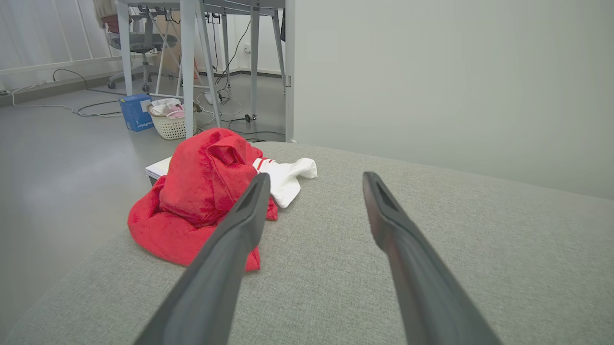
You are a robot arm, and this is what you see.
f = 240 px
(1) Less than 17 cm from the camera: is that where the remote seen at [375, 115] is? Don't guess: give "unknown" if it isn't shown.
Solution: unknown
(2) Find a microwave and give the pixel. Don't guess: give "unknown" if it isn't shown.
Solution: unknown
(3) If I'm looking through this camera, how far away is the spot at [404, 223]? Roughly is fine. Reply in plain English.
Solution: The depth is 7 cm.
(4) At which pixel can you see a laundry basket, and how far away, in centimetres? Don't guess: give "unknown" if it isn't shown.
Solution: [171, 122], 127 cm
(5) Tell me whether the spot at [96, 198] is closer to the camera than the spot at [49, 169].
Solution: Yes
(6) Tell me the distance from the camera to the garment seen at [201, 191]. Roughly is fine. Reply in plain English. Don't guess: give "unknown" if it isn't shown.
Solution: The camera is 25 cm from the garment seen at [201, 191].
